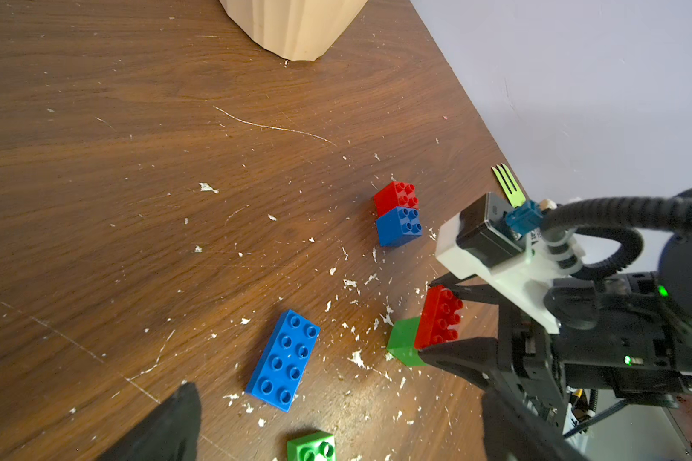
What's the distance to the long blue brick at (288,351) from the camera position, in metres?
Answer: Roughly 0.223 metres.
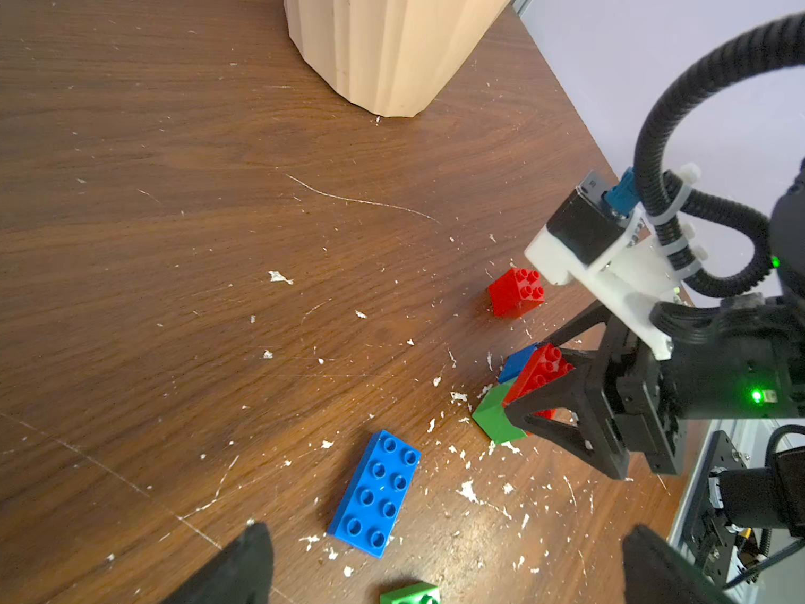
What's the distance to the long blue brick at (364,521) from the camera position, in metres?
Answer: Roughly 0.208 metres.
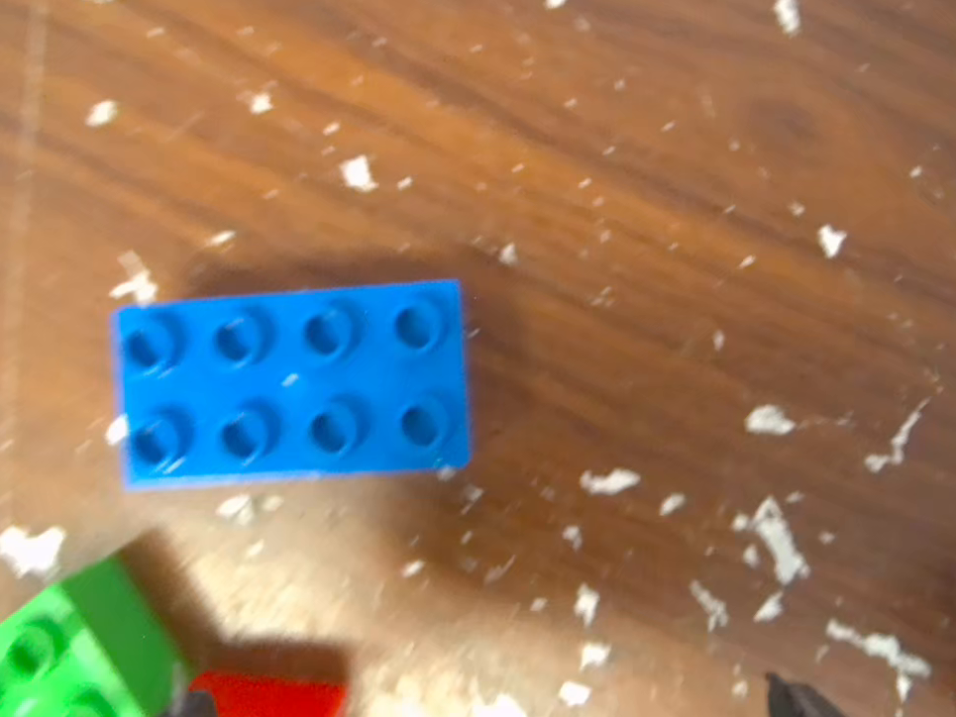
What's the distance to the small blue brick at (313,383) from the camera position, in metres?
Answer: Roughly 0.120 metres.
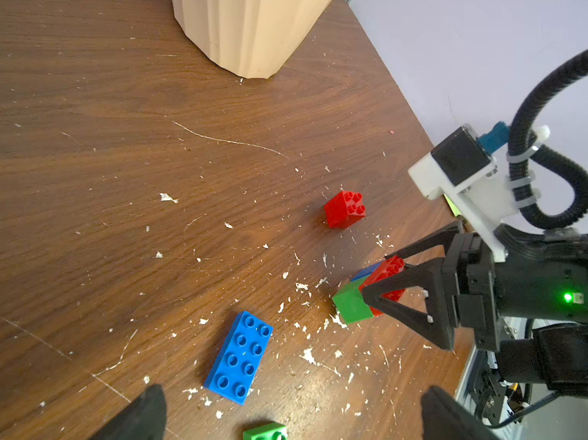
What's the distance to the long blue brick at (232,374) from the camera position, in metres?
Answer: Roughly 0.208 metres.
